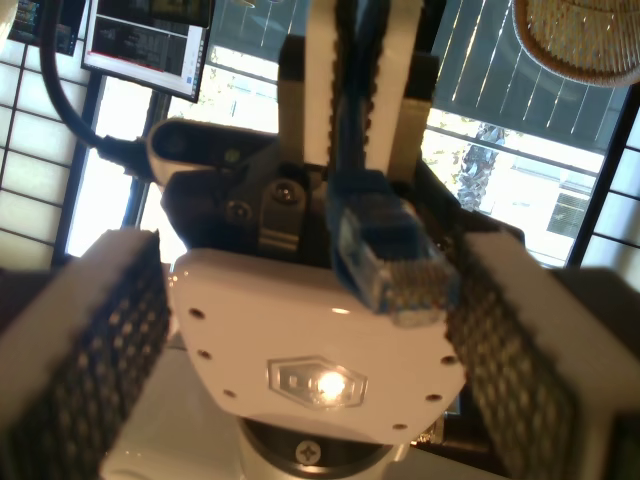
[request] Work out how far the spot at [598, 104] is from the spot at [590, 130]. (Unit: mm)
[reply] ~110 mm
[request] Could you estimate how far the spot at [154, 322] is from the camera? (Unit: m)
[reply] It's 0.117 m away.
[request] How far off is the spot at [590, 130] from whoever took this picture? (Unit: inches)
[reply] I'd estimate 103.6 in.
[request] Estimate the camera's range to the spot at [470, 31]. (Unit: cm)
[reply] 269.5 cm or so.
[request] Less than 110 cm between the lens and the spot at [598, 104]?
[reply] No
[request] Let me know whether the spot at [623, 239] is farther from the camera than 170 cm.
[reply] Yes
